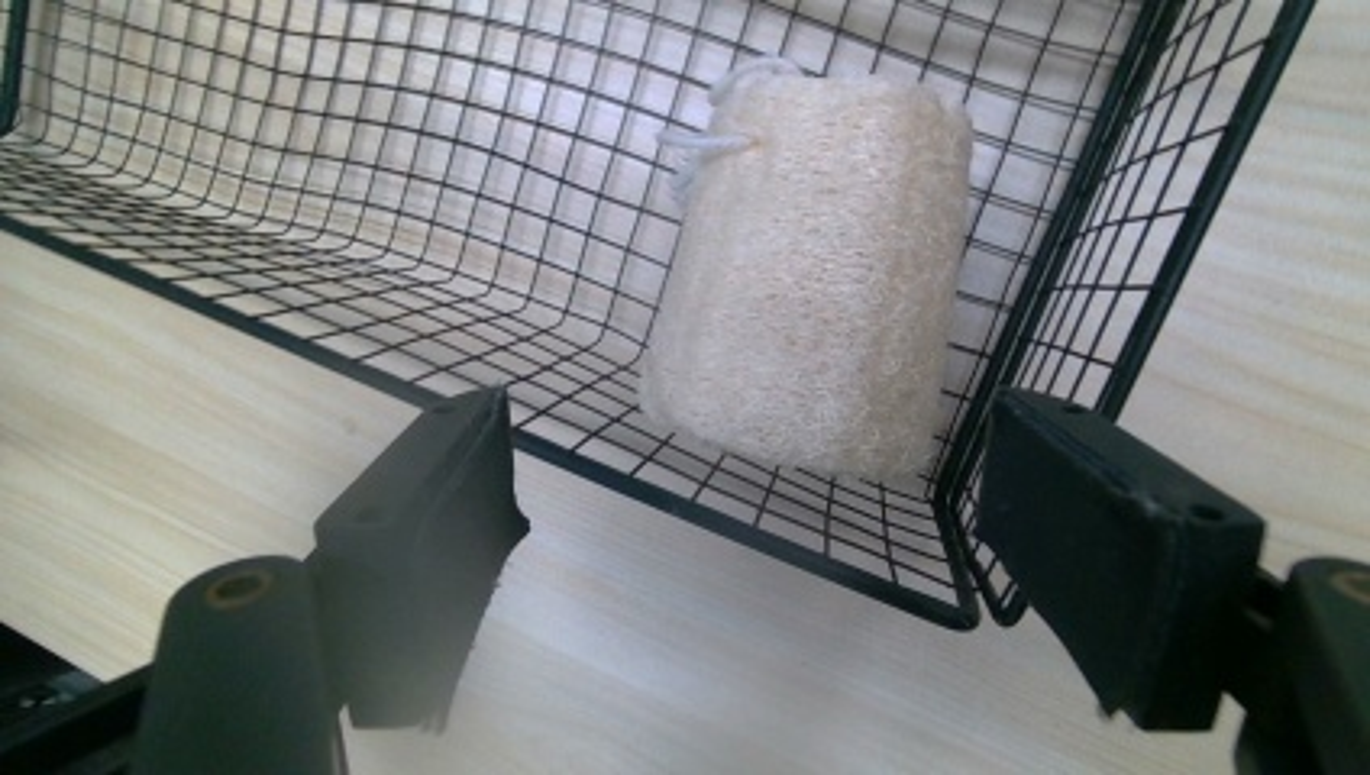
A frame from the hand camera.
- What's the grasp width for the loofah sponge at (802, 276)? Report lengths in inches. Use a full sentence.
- The true width of the loofah sponge at (802, 276) is 2.3 in.
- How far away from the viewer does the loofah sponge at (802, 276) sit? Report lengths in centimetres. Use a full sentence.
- The distance from the camera to the loofah sponge at (802, 276) is 13.6 cm.
